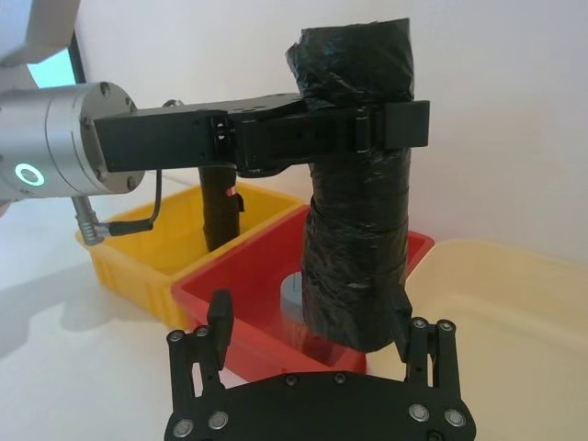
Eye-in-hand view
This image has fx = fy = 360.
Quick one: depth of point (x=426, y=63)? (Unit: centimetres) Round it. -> around 41 centimetres
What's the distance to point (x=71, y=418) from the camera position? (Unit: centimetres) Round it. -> around 29 centimetres
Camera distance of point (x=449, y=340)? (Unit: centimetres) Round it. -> around 14 centimetres
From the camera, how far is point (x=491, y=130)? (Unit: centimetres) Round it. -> around 40 centimetres
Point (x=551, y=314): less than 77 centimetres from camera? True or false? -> true
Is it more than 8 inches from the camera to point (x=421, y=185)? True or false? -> true
